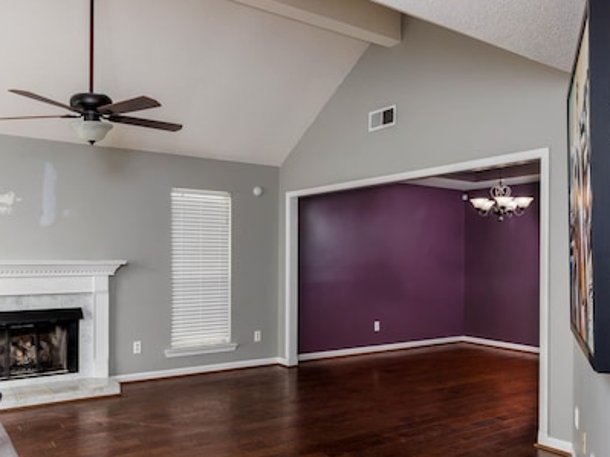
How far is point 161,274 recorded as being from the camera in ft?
19.4

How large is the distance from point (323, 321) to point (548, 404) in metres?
3.52

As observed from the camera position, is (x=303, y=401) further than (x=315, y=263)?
No

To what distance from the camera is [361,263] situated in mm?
7724

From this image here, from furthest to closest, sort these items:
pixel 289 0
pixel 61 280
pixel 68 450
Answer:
pixel 61 280, pixel 289 0, pixel 68 450

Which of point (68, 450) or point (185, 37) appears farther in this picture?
point (185, 37)

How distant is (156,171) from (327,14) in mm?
2513

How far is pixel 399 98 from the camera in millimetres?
5317

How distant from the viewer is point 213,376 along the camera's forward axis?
603cm

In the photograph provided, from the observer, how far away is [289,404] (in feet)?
16.4

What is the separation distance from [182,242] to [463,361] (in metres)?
4.01

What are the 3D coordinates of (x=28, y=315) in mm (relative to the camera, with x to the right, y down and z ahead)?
(-2724, 857, 4956)

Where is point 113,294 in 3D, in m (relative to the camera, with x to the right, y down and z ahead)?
(-2.07, 0.71, 5.58)

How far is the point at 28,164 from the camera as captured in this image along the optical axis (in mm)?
5074

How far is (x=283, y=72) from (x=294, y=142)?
1.14 metres

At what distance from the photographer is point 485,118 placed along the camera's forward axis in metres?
4.58

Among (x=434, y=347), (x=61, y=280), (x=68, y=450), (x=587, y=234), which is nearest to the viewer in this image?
(x=587, y=234)

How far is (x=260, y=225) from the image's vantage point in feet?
22.1

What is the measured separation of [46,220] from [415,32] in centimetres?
399

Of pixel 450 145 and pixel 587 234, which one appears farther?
pixel 450 145

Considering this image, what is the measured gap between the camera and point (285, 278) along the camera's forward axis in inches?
267

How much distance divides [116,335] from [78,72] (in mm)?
2722

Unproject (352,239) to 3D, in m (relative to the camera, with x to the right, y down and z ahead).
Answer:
(0.64, 0.16, 7.63)
